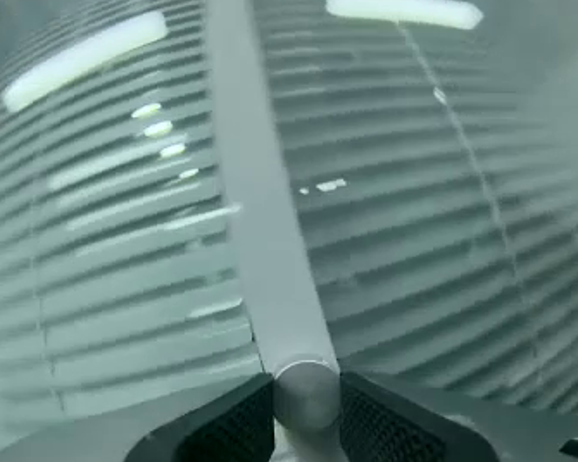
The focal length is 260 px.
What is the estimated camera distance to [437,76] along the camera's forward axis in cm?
20.0

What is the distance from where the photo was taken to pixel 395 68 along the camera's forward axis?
0.20 m

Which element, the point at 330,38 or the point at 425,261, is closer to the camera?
the point at 425,261

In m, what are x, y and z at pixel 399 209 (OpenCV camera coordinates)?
(0.071, -0.015, 0.160)

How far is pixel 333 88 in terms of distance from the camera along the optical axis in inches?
7.30

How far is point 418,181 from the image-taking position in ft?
0.55

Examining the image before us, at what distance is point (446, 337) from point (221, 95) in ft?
0.66

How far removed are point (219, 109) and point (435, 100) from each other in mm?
173

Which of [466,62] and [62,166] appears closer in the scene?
[62,166]

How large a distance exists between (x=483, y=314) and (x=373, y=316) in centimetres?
8.1

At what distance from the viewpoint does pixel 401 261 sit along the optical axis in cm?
15.1

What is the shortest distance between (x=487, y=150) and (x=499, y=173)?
21 millimetres

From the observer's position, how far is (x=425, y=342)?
138 millimetres

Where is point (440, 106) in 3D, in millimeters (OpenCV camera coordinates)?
(125, -107, 189)

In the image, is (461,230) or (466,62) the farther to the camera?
(466,62)

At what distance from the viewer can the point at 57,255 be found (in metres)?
0.14

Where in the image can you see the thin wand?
(257, 187)

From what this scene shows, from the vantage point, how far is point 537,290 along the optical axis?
0.487 feet
